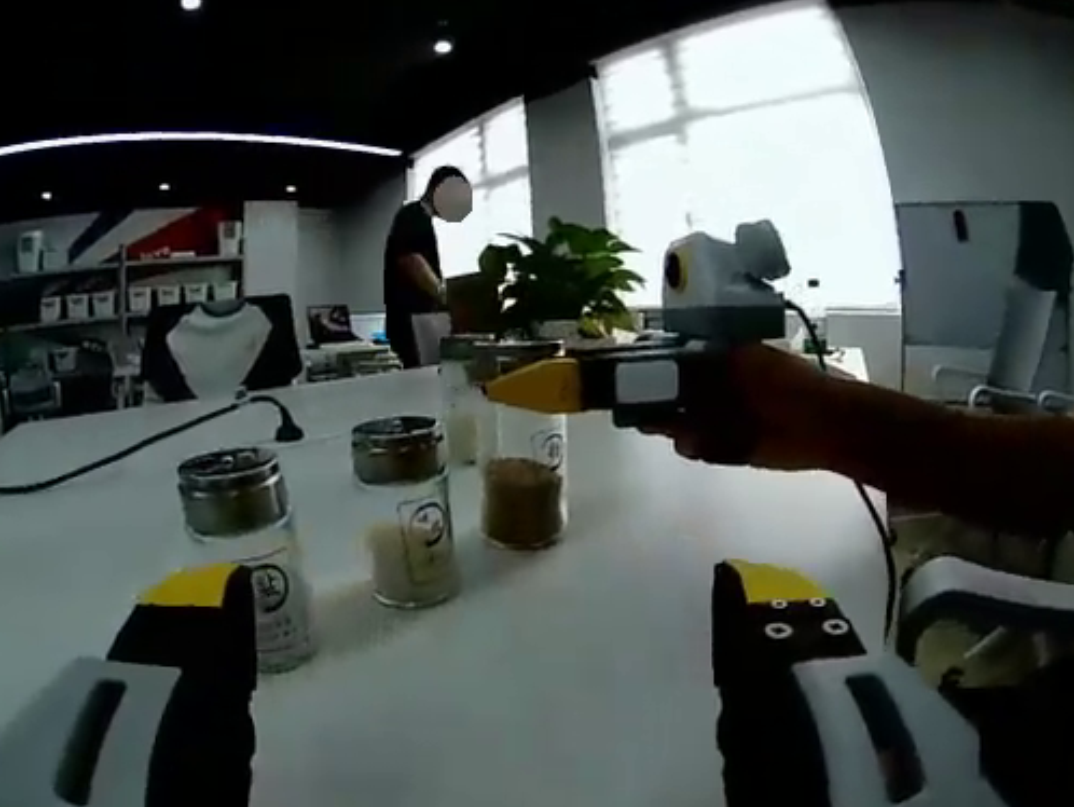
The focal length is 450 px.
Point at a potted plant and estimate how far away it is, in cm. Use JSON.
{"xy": [566, 277], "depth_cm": 94.4}
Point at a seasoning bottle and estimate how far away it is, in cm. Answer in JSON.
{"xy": [397, 449], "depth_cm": 19.2}
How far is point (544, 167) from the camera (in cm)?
293.1
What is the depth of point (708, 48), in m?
1.910
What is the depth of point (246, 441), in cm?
53.0
